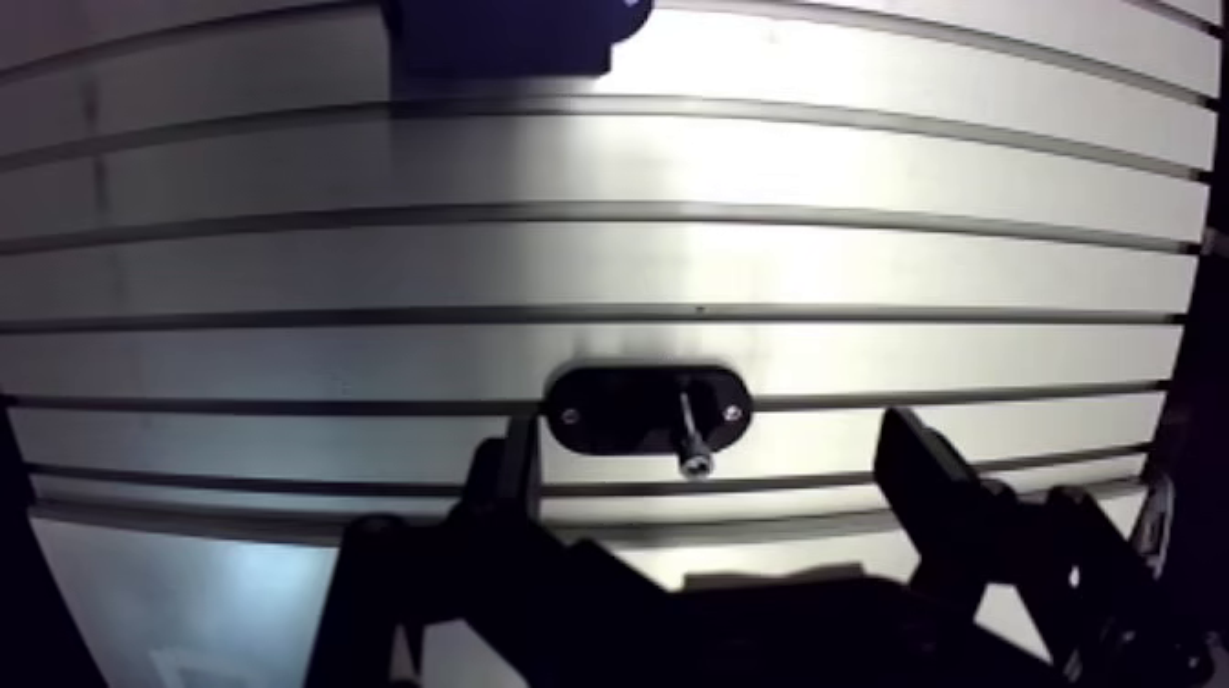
> What's the actual width across the black oval holder?
0.046 meters.
> Not the pixel distance, the real one: how far is the bolt located at (690, 438) from the slotted table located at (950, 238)?
0.175 meters.
> length the black oval holder please
0.106 meters.
